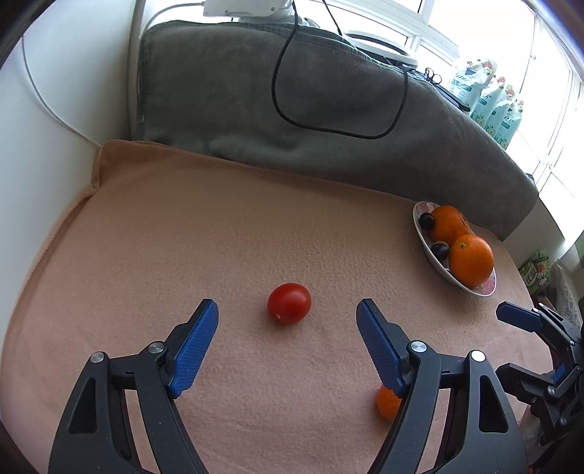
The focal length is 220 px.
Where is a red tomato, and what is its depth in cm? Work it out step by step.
Position in the image: (288, 302)
Opposite edges: (280, 322), (299, 284)
Span in the image = √((299 - 280)² + (322 - 284)²) = 42 px
Real span ≈ 3.1 cm
Depth = focal length · real span / span in the image = 220 · 3.1 / 42 = 16.2 cm
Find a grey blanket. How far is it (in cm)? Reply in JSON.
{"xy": [205, 78], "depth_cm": 20.2}
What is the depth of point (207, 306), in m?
0.104
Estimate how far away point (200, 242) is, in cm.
19.4
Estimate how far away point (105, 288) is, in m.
0.135
